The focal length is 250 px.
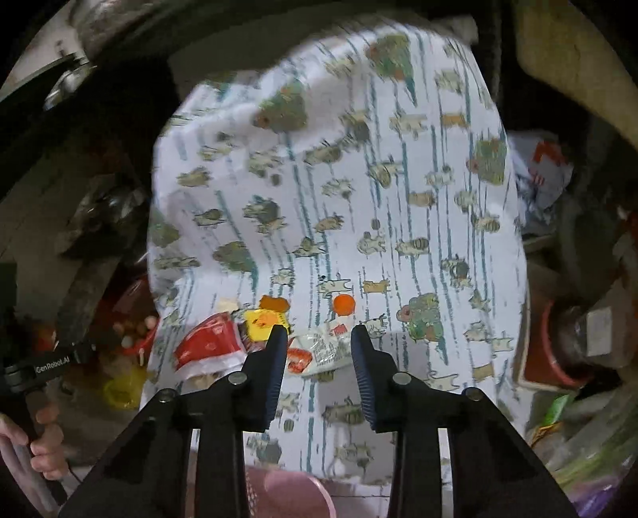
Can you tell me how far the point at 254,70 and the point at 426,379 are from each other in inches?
22.45

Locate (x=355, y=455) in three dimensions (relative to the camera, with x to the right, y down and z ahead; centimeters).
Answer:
(4.3, 22.0, 22.4)

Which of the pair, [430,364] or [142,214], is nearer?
[430,364]

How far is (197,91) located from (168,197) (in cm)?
18.2

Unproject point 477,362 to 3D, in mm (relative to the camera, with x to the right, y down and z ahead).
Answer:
(211, 125, 260)

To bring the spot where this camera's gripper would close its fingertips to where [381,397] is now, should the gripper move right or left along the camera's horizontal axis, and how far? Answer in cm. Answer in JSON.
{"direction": "right", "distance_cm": 1.8}

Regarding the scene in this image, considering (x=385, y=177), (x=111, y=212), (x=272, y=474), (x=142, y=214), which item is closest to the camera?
(x=272, y=474)

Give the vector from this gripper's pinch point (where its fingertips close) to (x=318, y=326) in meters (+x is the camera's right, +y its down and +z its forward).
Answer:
(-0.002, 0.042, 0.200)

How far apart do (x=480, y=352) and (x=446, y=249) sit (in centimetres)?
16.6

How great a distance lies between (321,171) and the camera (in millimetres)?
312

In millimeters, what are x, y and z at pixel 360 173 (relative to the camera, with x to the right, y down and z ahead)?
(58, -132, 318)

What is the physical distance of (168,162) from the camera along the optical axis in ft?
0.817

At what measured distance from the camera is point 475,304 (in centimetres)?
31.2

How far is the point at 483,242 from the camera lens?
0.325m

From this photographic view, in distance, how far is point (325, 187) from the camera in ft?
1.075

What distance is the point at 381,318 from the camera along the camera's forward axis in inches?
13.08

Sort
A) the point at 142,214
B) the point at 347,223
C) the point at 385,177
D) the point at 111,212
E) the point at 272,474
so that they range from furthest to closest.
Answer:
the point at 142,214 > the point at 111,212 > the point at 347,223 > the point at 385,177 > the point at 272,474

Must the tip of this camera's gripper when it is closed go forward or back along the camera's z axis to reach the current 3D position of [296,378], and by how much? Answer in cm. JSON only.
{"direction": "forward", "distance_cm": 16.9}

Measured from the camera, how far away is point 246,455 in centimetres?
23.6

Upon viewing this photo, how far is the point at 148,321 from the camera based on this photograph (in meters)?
0.556

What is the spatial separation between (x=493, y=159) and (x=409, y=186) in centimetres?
14.1

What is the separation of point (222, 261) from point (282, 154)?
0.207 meters

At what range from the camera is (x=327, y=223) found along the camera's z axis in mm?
364

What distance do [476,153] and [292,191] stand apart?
0.895ft

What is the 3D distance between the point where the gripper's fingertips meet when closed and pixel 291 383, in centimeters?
20.3

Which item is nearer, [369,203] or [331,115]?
[331,115]
